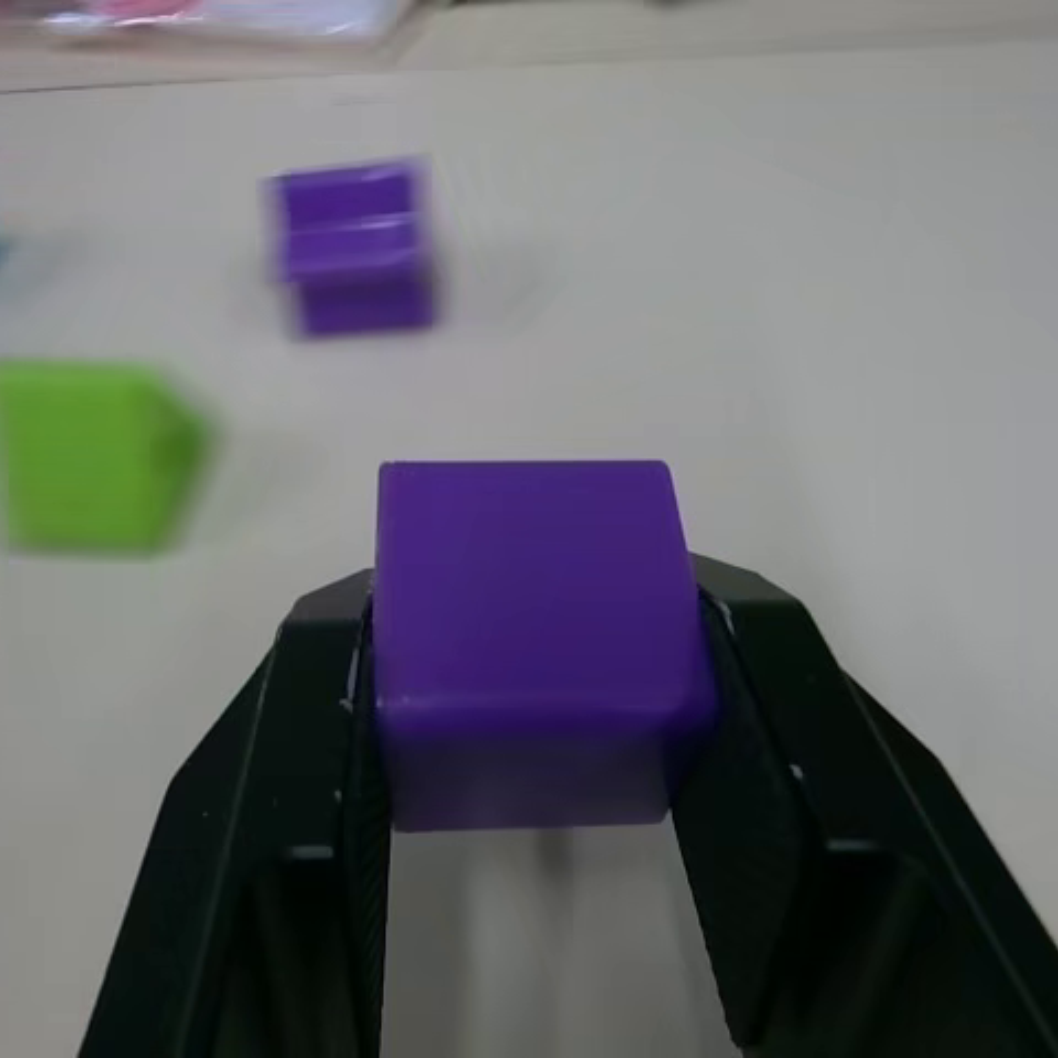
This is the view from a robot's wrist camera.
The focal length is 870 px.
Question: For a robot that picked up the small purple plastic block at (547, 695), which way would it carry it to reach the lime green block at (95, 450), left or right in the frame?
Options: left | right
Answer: left

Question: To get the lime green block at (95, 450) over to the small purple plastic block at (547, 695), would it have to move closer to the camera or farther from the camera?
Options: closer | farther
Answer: closer

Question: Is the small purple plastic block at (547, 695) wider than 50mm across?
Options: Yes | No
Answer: No

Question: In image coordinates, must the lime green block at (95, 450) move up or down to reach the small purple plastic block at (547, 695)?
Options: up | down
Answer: down

